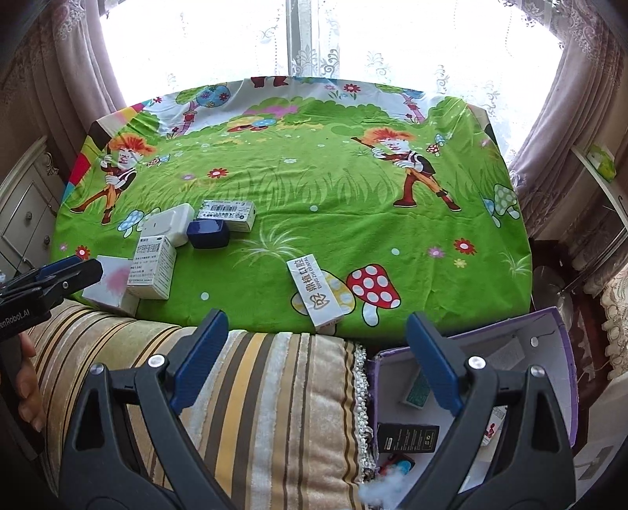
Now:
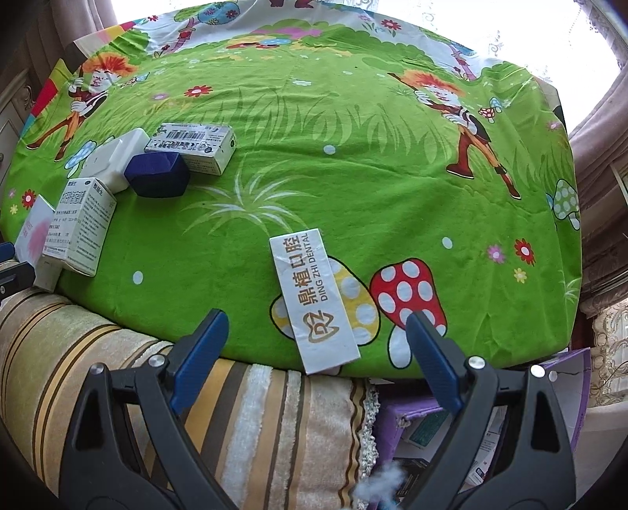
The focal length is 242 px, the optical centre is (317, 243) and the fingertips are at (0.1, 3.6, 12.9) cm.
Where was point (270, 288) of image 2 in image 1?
[289, 289]
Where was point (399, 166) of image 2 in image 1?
[360, 210]
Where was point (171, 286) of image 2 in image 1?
[229, 298]
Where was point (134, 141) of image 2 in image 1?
[185, 212]
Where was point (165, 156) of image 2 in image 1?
[214, 222]
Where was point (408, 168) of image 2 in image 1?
[366, 210]
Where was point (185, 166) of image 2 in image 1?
[227, 227]
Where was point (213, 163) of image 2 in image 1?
[246, 224]
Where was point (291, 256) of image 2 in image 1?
[299, 269]
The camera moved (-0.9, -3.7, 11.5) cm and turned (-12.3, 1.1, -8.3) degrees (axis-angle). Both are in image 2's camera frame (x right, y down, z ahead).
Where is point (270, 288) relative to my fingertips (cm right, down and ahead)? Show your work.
In image 1: (289, 289)
Lens distortion: small
Without the rotation = (289, 289) rotated by (12.3, -1.1, 8.3) degrees = (282, 232)
Disparity in y = 232 - 288 = -56 px
Pixels from centre = 232 - 243 = -11 px
Depth = (focal length * move down - pixels from centre * move ahead) / disparity = (242 * (-3.7) - (-11) * 11.5) / (-56) = (-895.4 - (-126.5)) / (-56) = -768.9 / (-56) = 13.7 cm
Right of the camera = (x - centre x) * depth / focal length = (270 - 317) * 13.7 / 242 = -2.7 cm
Down from the camera = (y - centre y) * depth / focal length = (288 - 243) * 13.7 / 242 = 2.5 cm
Offset = (right, down, depth) - fingertips = (-2.7, 2.5, 13.7) - (0.1, 3.6, 12.9) = (-2.8, -1.1, 0.8) cm
Would closing now pinch that exact spot? maybe
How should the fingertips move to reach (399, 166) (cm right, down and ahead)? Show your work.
In image 1: (360, 210)
Lens distortion: too large to triangulate
Depth by eye ≈ 19.5 cm
Right of the camera ≈ 7.1 cm
Down from the camera ≈ -6.8 cm
Offset = (right, down, depth) - fingertips = (7.1, -6.8, 19.5) - (0.1, 3.6, 12.9) = (7.0, -10.4, 6.6) cm
Would closing now pinch that exact spot? no
